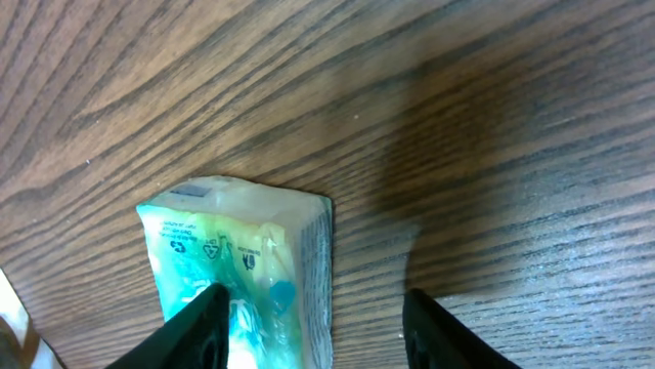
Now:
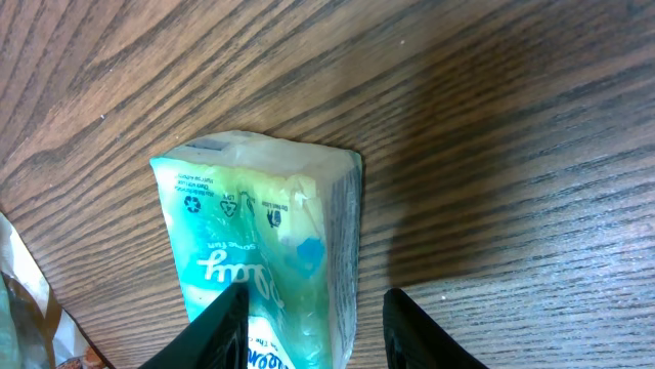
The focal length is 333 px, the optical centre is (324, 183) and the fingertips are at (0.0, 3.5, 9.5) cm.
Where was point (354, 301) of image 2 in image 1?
[328, 334]
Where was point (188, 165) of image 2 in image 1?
[173, 212]
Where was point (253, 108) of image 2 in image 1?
[228, 162]
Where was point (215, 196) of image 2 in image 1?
[198, 241]
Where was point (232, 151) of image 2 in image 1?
[213, 198]
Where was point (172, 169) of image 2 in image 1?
[157, 216]
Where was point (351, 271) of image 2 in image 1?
[323, 305]
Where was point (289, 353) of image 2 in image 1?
out of view
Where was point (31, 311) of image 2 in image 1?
[8, 341]
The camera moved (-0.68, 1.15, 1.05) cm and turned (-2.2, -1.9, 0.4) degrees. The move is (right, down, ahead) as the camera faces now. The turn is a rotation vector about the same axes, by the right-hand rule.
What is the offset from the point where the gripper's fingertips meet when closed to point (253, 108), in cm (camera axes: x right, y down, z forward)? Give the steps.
Match in image 1: (228, 162)
Lens distortion: small
Without the rotation = (228, 162) rotated by (2.2, 1.9, -0.4) degrees = (239, 150)
Shift in y = 150 - 108 = 42 px
Pixels from centre = 150 - 183 = -33 px
Depth = (focal length * move down - pixels from centre * move ahead) / shift = (333 * 1.15 - (-33) * 1.05) / 42 = (382.95 - (-34.65)) / 42 = 417.6 / 42 = 9.9 cm
Right of the camera = (x - centre x) * depth / focal length = (253 - 324) * 9.9 / 333 = -2.1 cm
Down from the camera = (y - centre y) * depth / focal length = (108 - 183) * 9.9 / 333 = -2.2 cm
From the fingertips = (right, down, depth) - fingertips = (-2.1, -2.2, 9.9) - (0.0, 3.5, 9.5) = (-2.1, -5.7, 0.4) cm
Would closing now pinch that exact spot? no
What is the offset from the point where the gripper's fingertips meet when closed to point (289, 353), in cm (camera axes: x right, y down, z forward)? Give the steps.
Match in image 1: out of view, so can't triangulate
Estimated depth ≈ 9.1 cm
Right of the camera = (x - centre x) * depth / focal length = (289 - 324) * 9.1 / 333 = -1.0 cm
Down from the camera = (y - centre y) * depth / focal length = (353 - 183) * 9.1 / 333 = 4.6 cm
From the fingertips = (right, down, depth) - fingertips = (-1.0, 4.6, 9.1) - (0.0, 3.5, 9.5) = (-1.0, 1.1, -0.4) cm
Would closing now pinch that exact spot? yes
